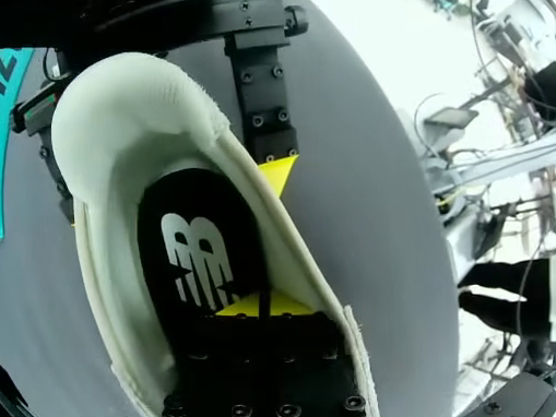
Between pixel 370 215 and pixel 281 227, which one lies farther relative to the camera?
pixel 370 215

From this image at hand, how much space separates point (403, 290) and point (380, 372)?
79 millimetres

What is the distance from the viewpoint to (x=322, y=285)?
91mm

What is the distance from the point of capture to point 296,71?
175 millimetres

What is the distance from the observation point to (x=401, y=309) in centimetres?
16.3

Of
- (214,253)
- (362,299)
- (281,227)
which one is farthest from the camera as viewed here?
(362,299)

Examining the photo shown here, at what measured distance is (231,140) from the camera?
0.222 ft

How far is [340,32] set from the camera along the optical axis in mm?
198

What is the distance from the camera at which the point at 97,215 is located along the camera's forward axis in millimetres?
64

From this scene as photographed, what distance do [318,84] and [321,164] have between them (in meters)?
0.075

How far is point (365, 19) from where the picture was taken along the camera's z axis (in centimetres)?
107.1

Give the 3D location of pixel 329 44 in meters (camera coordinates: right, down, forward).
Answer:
(0.055, -0.169, 0.189)

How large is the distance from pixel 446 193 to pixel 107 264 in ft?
3.599

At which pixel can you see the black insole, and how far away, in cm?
(196, 253), 11.2 cm

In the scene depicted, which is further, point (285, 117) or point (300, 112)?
point (300, 112)

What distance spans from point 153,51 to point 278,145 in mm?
66

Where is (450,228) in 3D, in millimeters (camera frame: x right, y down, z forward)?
(727, 88, 769)

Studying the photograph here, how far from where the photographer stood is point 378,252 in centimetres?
16.5
